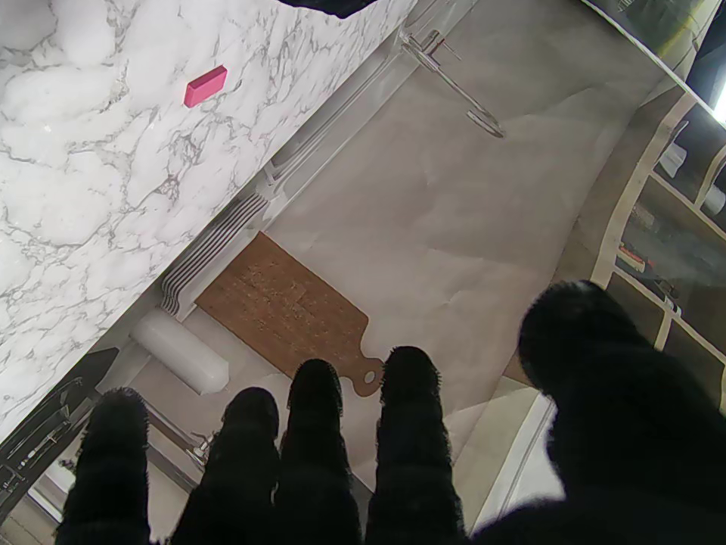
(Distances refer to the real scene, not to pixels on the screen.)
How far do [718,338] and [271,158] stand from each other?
3.117ft

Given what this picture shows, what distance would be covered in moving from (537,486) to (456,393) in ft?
0.61

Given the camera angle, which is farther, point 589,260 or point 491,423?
point 589,260

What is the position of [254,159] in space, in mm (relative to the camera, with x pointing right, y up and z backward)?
(-166, 171, -612)

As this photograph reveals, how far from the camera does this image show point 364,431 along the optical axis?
2.136 ft

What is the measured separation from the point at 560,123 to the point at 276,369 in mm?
805

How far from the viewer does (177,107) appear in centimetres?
31.3

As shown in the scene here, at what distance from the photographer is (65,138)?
220 millimetres

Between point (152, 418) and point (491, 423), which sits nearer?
point (152, 418)

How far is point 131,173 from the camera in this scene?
0.31 metres

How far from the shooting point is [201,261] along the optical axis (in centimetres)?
63.7

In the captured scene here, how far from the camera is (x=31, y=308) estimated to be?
12.06 inches

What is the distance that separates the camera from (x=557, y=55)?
0.98 metres

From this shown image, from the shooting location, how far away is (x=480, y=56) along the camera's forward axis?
3.024 ft

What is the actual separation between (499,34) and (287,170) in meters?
0.57

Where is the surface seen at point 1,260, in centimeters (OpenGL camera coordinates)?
(-23.3, 0.8, -23.6)

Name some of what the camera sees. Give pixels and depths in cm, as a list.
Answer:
- pink domino (205, 85): 31.5 cm

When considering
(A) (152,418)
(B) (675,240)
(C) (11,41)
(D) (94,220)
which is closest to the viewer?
(C) (11,41)
